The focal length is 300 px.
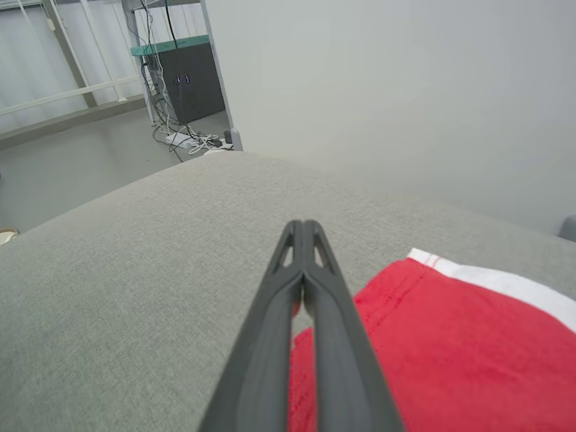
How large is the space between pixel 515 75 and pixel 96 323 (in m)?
0.617

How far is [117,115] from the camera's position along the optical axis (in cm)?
263.0

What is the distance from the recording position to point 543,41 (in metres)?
0.380

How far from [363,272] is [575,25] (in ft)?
1.496

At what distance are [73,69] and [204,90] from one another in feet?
4.233

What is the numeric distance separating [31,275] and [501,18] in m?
0.684

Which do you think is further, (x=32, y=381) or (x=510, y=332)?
(x=32, y=381)

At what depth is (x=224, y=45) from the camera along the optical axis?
900 mm

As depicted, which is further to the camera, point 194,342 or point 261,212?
point 261,212

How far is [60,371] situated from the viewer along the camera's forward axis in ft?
0.680

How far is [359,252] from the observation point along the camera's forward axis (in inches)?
10.22

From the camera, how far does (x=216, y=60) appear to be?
959 mm

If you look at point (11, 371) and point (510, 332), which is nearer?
point (510, 332)

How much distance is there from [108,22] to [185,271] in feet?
9.232

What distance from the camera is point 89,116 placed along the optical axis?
8.074 ft

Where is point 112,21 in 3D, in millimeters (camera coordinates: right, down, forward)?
(-1345, -1489, 2257)

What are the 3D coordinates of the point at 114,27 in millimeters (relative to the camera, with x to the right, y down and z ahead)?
(-1345, -1463, 2284)

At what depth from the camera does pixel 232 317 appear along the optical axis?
0.711ft

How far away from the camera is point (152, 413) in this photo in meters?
0.172

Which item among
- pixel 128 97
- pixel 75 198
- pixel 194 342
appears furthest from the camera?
pixel 128 97

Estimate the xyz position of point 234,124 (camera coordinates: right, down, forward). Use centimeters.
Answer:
(-19.3, -33.1, 106.8)

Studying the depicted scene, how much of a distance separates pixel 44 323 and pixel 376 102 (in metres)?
0.635

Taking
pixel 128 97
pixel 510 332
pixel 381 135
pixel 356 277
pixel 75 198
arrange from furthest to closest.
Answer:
pixel 128 97 > pixel 75 198 > pixel 381 135 > pixel 356 277 > pixel 510 332
